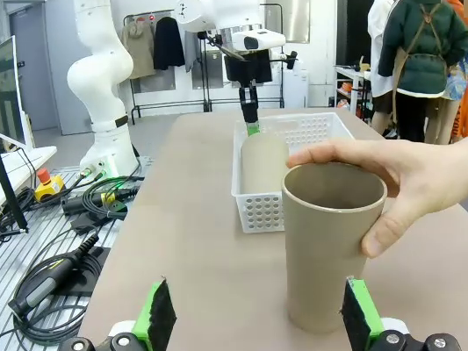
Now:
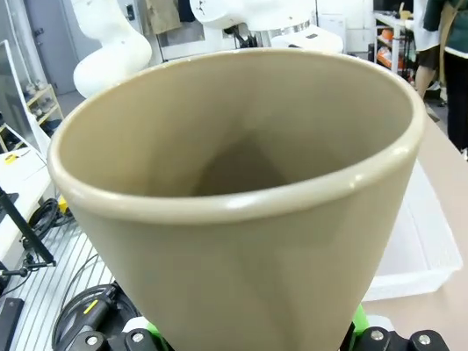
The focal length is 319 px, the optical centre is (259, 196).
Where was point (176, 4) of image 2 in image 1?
[151, 51]
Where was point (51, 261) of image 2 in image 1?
[25, 227]
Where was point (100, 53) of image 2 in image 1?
[91, 59]
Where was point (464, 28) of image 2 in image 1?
[415, 69]
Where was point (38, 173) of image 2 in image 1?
[18, 169]
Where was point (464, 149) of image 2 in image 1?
hidden
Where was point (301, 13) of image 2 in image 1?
[255, 17]
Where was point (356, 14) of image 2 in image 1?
[319, 70]
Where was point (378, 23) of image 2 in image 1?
[338, 76]
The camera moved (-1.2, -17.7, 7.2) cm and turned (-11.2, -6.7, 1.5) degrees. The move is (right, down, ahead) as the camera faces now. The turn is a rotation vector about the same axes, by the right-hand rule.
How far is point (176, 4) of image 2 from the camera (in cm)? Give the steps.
Same point in image 1: (151, 51)
Lens distortion: too large to triangulate
Estimated depth ≈ 315.0 cm
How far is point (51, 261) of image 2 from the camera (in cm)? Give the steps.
Same point in image 1: (25, 227)
Lens distortion: too large to triangulate
Estimated depth ≈ 56.1 cm
